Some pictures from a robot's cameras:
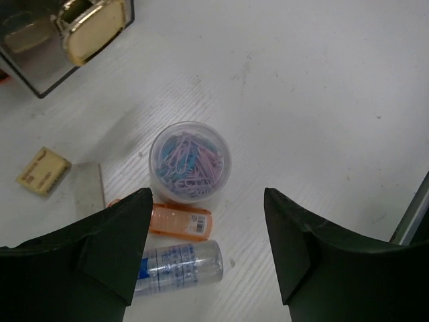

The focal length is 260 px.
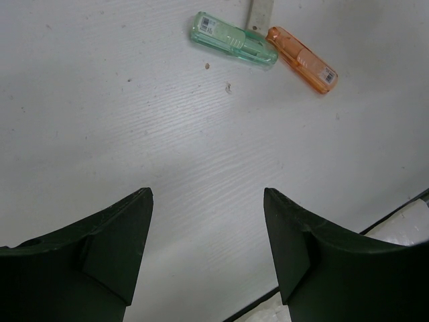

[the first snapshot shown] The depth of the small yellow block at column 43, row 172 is 19.9 cm.
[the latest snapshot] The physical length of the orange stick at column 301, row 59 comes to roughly 8.4 cm.
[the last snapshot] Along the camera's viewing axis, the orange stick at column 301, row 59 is 25.3 cm out.
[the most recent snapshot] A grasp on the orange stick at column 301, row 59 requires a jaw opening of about 2.5 cm.
